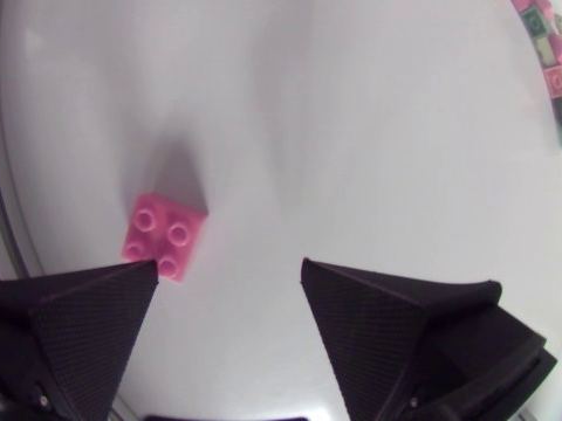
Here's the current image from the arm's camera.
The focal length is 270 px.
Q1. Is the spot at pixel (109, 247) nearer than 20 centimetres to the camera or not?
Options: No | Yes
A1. Yes

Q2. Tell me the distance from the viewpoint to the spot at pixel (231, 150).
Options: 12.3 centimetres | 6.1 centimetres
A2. 12.3 centimetres

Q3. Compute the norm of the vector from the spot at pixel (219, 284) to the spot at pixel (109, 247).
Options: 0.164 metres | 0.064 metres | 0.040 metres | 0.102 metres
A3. 0.064 metres

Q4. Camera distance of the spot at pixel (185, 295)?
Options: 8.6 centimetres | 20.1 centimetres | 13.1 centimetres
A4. 13.1 centimetres

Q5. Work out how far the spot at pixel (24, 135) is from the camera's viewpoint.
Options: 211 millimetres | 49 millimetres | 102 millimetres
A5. 102 millimetres

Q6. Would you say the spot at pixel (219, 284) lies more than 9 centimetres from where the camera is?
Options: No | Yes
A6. Yes

